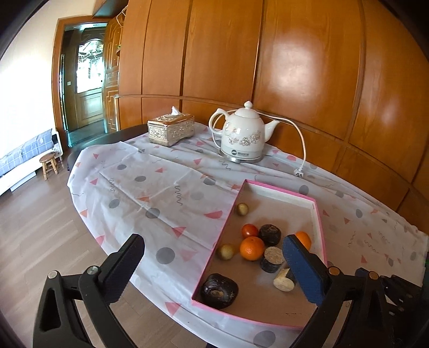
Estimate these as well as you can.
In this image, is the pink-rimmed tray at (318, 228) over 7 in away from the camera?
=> yes
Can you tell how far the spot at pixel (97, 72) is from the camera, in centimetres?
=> Maybe 261.0 cm.
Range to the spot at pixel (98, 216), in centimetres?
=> Estimated at 29.3 cm.
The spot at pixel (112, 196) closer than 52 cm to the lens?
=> yes
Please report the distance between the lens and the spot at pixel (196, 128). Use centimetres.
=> The camera is 73.5 cm from the spot at pixel (196, 128).
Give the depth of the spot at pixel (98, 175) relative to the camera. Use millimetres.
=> Looks like 398 mm.
